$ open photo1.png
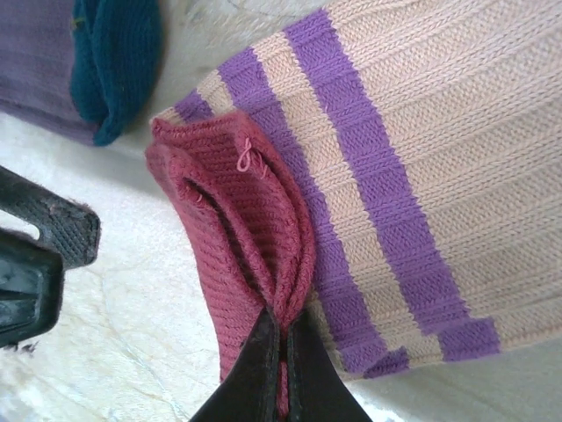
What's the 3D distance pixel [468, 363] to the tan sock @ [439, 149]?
2.2in.
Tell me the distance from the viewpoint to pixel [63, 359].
7.0in.
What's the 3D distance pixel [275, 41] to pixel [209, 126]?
1.1in.
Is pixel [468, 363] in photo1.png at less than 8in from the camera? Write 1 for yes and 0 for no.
1
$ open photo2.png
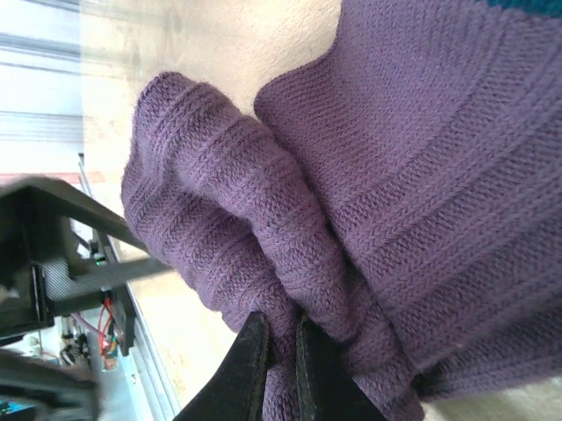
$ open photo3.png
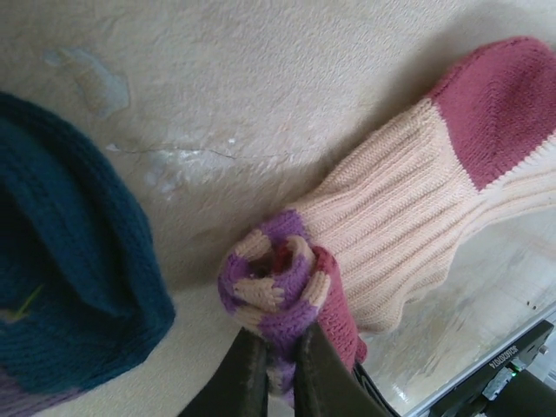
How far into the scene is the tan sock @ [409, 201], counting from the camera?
4.3in.
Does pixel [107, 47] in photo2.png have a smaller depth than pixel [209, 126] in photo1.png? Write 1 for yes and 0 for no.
0
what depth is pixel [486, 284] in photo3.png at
8.9in.
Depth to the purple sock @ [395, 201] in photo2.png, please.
3.0in.
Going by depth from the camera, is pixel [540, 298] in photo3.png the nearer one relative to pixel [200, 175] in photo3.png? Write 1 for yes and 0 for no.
0
